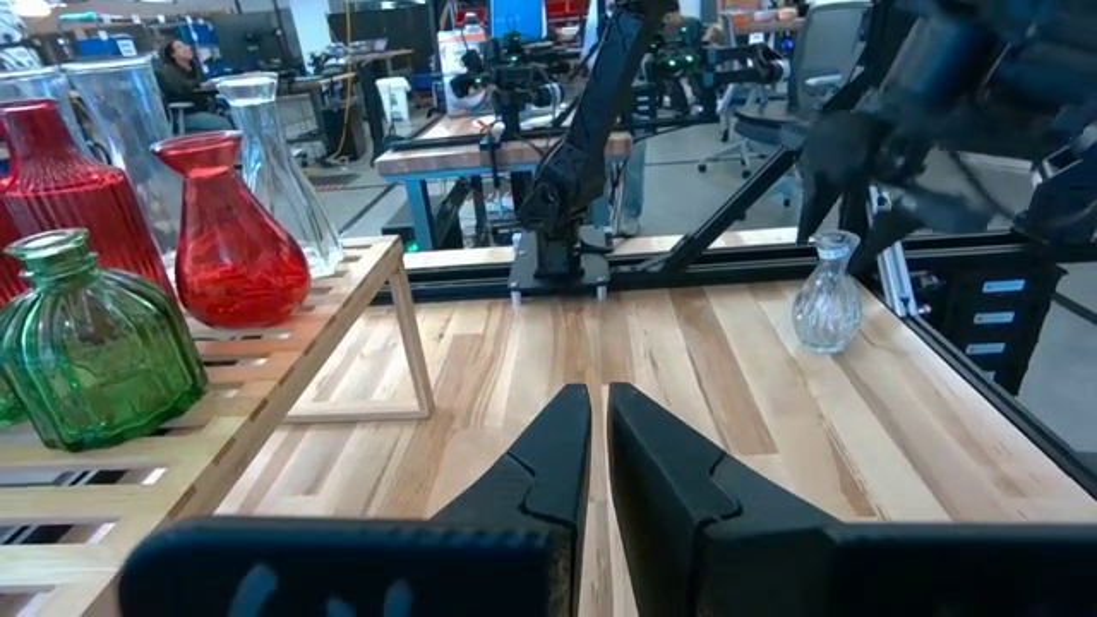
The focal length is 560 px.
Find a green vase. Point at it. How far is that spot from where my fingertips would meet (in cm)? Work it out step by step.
Where the fingertips would meet: pixel (603, 410), depth: about 11.0 cm
Green vase: pixel (100, 369), depth: about 22.2 cm
Forward = object depth - fingertip depth = 22.2 - 11.0 = 11.2 cm
Right of the fingertips: about -19.3 cm
Down from the fingertips: about 0.3 cm
Straight-line distance = sqrt(forward^2 + right^2 + down^2) = sqrt(11.2^2 + (-19.3)^2 + 0.3^2) = 22.3 cm
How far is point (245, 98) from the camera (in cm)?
33.8
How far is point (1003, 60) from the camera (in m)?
0.385
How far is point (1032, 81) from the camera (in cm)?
38.1
